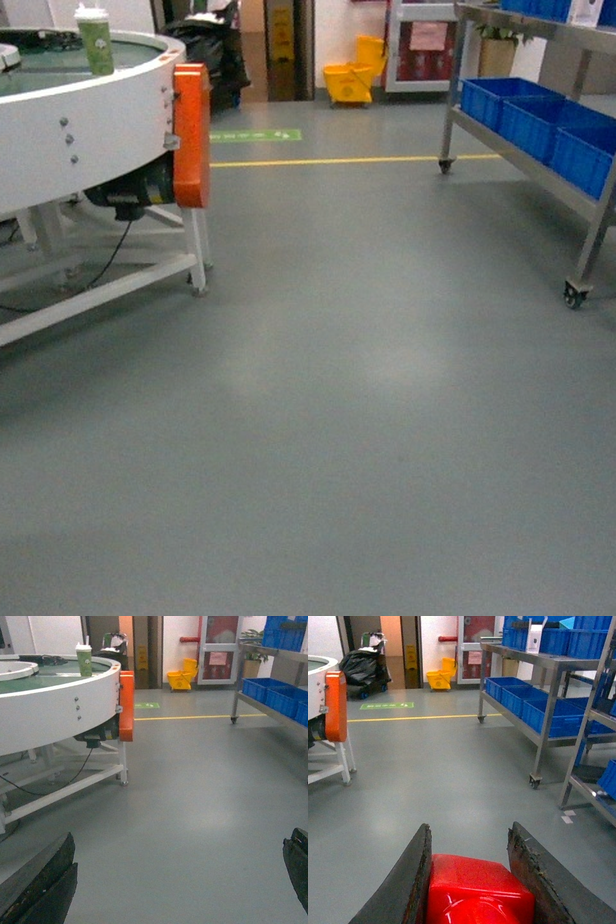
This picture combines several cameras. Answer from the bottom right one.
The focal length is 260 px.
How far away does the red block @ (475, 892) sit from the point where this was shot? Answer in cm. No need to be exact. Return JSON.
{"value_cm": 7}

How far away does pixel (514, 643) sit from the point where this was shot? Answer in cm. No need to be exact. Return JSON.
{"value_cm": 245}

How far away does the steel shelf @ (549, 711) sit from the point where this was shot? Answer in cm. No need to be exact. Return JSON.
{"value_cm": 170}

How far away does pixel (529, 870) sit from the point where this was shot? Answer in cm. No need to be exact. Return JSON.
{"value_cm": 8}

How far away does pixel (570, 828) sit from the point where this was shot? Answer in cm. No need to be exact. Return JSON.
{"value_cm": 163}

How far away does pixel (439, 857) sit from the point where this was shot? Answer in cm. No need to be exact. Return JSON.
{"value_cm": 10}

